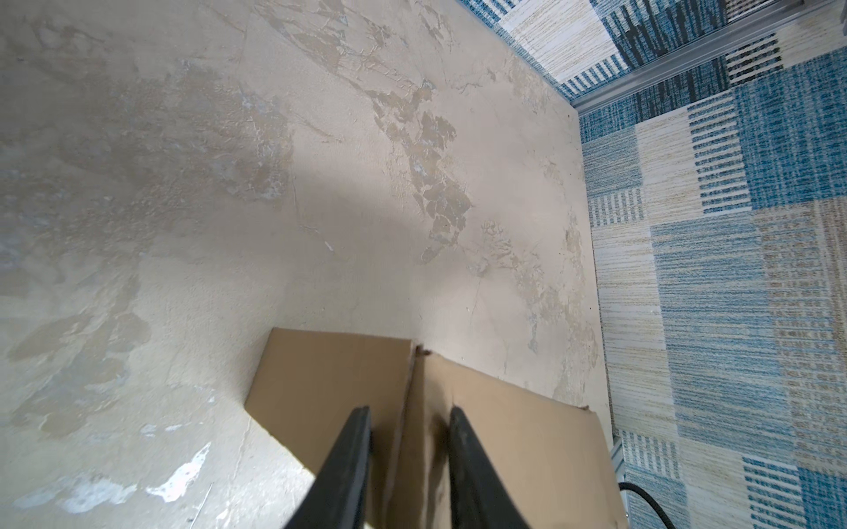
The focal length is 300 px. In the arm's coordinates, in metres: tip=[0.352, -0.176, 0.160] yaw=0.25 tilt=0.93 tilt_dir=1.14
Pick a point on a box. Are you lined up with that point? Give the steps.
Box: at (330, 380)
Where the gripper would land if it went straight down: (404, 426)
Error right in the image ≈ -0.003 m
Error up in the image ≈ 0.007 m
Image right, in the arm's axes = (cos(yaw), sin(yaw)) = (cos(0.25), sin(0.25)) = (0.969, 0.247)
Image up, in the arm's axes = (-sin(yaw), cos(yaw)) = (-0.247, 0.969)
Move = error right × image right + error up × image up = -0.003 × (0.969, 0.247) + 0.007 × (-0.247, 0.969) = (-0.005, 0.006) m
New position = tip + move = (0.352, -0.176) + (-0.005, 0.006) = (0.347, -0.170) m
Length of the move = √((-0.005)² + 0.006²) = 0.008 m
Lined up (within 0.02 m)? 0.008 < 0.02, so yes
